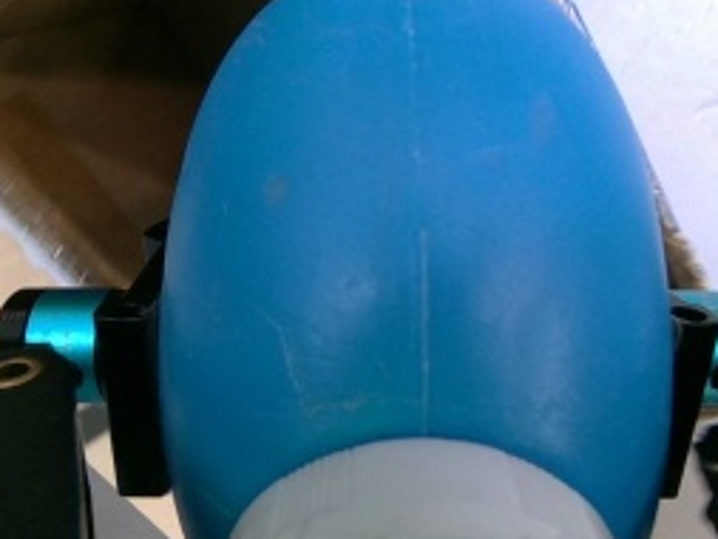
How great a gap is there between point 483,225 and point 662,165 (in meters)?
0.245

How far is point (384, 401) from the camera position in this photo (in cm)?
6.4

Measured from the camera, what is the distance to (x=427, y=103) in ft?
0.231

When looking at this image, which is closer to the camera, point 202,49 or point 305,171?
point 305,171

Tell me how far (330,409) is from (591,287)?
3.2 cm

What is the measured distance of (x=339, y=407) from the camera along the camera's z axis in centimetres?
6.4

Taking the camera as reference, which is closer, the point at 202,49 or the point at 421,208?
the point at 421,208

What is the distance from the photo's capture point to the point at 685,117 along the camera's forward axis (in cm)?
26.9

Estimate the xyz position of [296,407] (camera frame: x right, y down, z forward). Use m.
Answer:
(-0.007, 0.014, 0.065)

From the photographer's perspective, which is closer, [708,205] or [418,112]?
[418,112]

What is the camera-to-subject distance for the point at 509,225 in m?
0.068

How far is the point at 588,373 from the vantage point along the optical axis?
0.224 ft

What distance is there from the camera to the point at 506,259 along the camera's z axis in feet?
0.222

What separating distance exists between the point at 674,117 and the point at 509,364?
0.812ft

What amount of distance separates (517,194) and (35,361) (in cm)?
6.0

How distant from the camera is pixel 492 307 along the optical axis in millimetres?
66

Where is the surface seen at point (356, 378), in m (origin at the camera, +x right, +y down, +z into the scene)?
(0.000, 0.011, 0.065)

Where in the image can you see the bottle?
[418,214]
